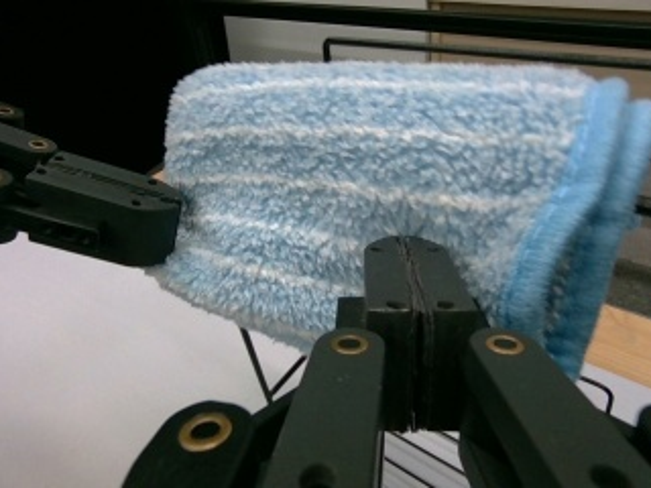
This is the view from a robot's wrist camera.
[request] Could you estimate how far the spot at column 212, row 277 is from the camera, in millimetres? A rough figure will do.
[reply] 147
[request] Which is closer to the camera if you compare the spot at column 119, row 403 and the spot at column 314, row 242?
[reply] spot at column 314, row 242
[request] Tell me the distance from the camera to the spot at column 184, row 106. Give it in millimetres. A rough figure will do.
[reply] 157
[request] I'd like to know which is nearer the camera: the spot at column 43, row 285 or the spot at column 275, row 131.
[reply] spot at column 275, row 131
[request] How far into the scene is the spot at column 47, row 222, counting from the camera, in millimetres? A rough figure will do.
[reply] 133
